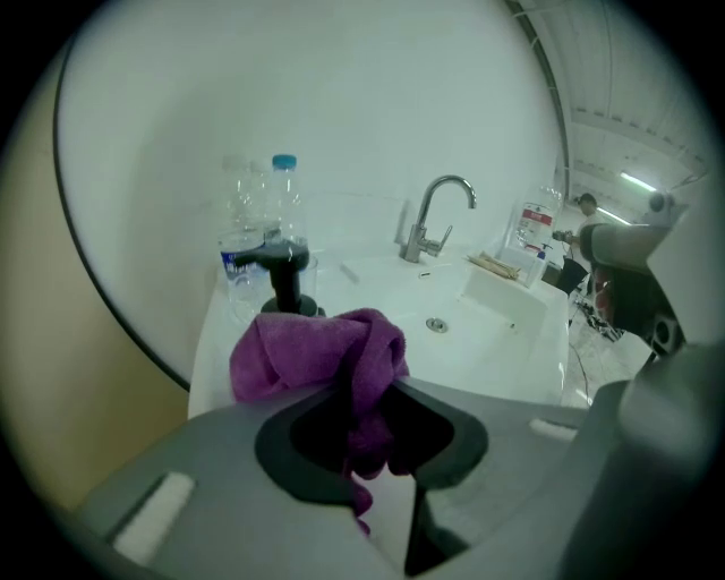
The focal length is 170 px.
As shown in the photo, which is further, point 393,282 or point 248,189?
point 393,282

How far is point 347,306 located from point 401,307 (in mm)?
185

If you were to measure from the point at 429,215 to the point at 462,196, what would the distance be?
0.216 metres

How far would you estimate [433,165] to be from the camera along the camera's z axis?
45.9 centimetres

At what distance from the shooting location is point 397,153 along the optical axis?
38.8 cm

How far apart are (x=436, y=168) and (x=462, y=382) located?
631mm

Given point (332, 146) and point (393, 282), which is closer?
point (332, 146)

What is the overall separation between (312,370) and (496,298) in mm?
716

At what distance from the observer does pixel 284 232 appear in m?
0.228

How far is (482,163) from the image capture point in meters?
0.560

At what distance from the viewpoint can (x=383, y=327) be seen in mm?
100

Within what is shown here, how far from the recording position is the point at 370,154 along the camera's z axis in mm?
360

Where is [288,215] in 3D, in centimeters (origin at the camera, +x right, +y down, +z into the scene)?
(-10.8, -10.6, 22.0)

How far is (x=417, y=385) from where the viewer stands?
83mm

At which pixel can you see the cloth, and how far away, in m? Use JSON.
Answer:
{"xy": [323, 354], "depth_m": 0.095}

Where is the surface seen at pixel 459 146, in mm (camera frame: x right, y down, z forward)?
(346, -525, 463)

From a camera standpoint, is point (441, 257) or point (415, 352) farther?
point (441, 257)

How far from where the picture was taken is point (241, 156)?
0.234m
